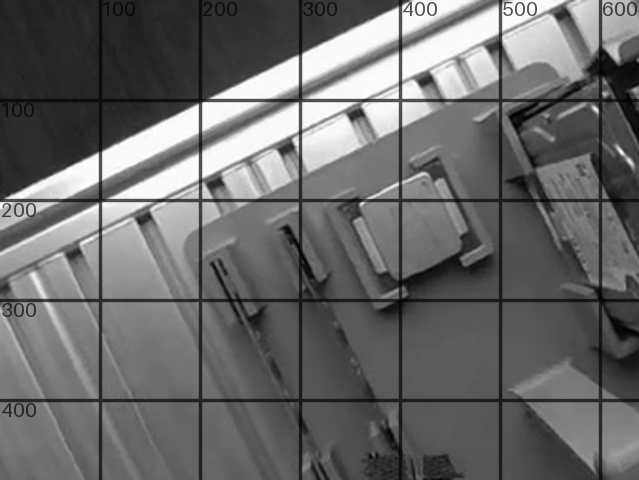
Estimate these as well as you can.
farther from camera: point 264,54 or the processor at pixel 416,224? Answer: point 264,54
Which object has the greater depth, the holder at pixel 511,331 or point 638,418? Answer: the holder at pixel 511,331
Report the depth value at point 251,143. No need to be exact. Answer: about 385 millimetres
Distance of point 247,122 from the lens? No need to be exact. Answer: about 387 millimetres
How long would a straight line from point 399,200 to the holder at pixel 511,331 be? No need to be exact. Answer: about 87 millimetres
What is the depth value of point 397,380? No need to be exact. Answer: about 374 millimetres
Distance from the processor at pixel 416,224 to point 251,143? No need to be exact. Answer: about 96 millimetres
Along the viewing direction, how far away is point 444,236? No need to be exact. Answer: about 358 millimetres
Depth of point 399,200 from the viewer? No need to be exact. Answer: about 359 millimetres
